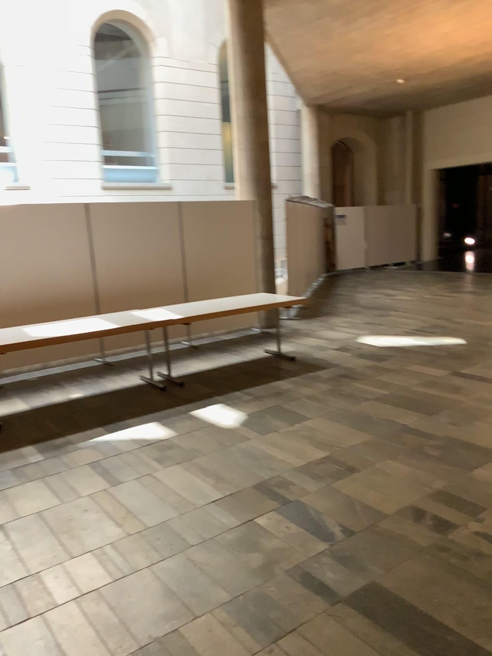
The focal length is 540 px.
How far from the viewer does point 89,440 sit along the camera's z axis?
4.20 m

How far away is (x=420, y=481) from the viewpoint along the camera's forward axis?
10.6 ft

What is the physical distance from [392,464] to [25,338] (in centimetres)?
313

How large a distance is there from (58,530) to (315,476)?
1.51 meters

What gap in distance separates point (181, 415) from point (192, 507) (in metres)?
1.62

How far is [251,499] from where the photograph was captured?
315 centimetres

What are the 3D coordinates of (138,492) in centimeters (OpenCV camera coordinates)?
(-65, 104, 332)

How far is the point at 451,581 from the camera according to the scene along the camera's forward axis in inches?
92.4

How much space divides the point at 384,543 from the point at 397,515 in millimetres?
274

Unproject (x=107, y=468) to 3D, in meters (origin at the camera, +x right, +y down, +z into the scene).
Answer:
(-0.93, 1.00, 3.67)

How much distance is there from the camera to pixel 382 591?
2.30 meters

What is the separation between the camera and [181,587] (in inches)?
95.1

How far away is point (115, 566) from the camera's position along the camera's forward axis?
259cm

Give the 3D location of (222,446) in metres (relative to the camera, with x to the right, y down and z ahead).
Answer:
(-0.16, 0.91, 3.95)

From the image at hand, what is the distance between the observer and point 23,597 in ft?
7.89

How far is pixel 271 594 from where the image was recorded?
2.33 metres
